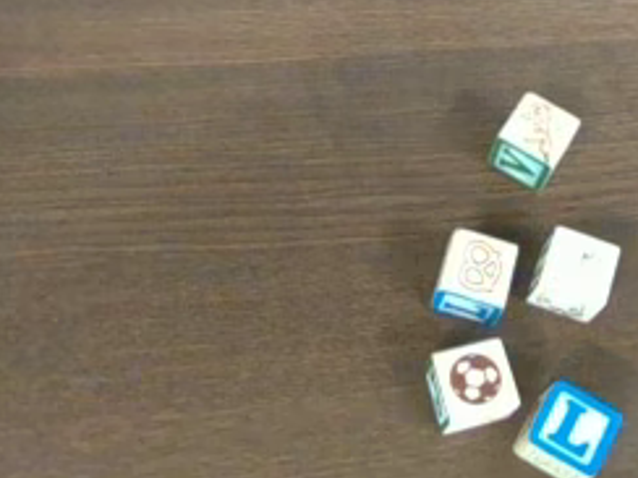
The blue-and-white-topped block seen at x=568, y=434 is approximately 3 centimeters in width.
